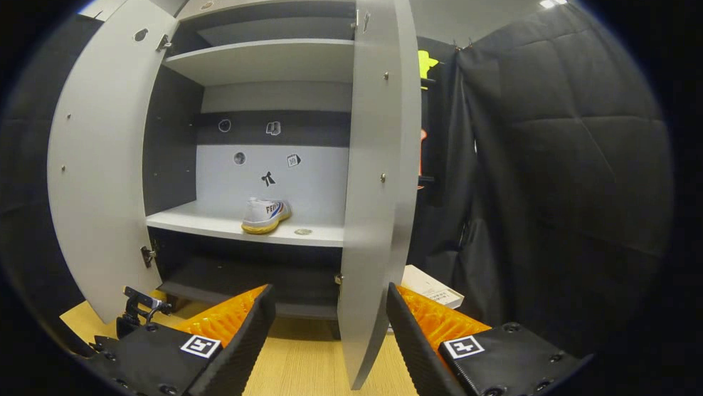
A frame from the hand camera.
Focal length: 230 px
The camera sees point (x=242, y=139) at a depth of 633 mm.
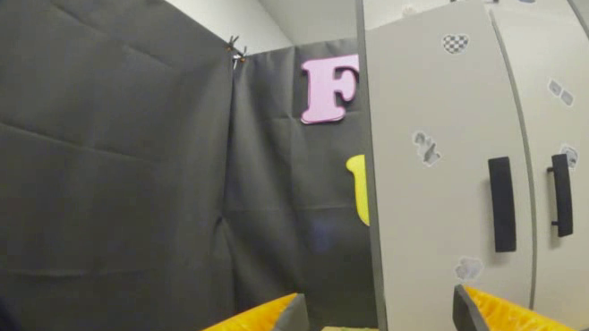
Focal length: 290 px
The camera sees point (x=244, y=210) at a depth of 1214 mm.
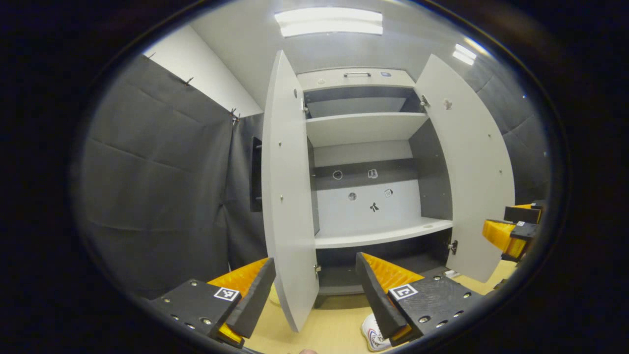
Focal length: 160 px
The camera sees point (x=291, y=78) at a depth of 415 mm.
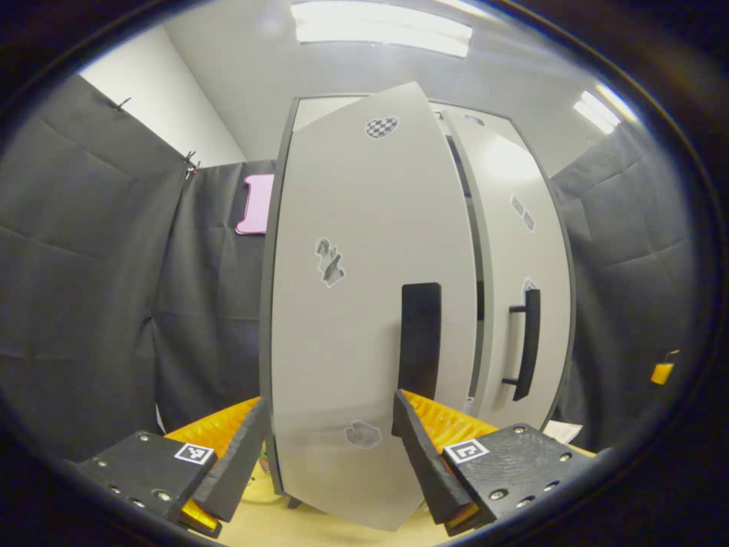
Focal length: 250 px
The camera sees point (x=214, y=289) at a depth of 857 mm.
